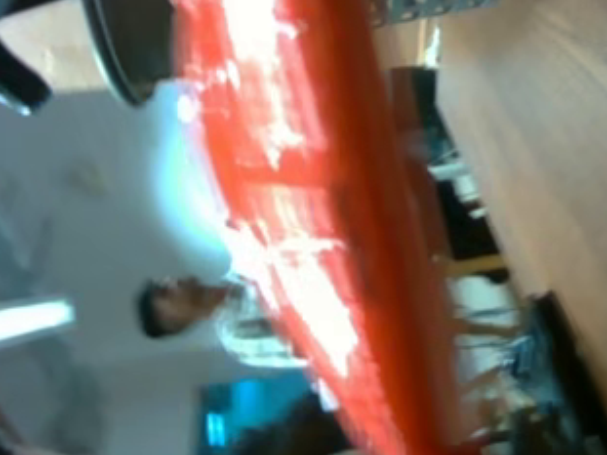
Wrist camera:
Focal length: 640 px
Between pixel (75, 250) and pixel (547, 84), the one that comes first in depth is pixel (547, 84).
In camera coordinates, pixel (6, 399) has a depth of 446 cm.
Measured from the camera, the closer of pixel (49, 416) and pixel (588, 243) is pixel (588, 243).
Along the camera's viewing axis, pixel (215, 379) is 455 cm out.
The z-distance from the camera to pixel (570, 170) is 41 cm.
A straight line from pixel (588, 243) to pixel (547, 84) would be 12 cm long.
Pixel (49, 416) and pixel (75, 250) are 122 cm apart.
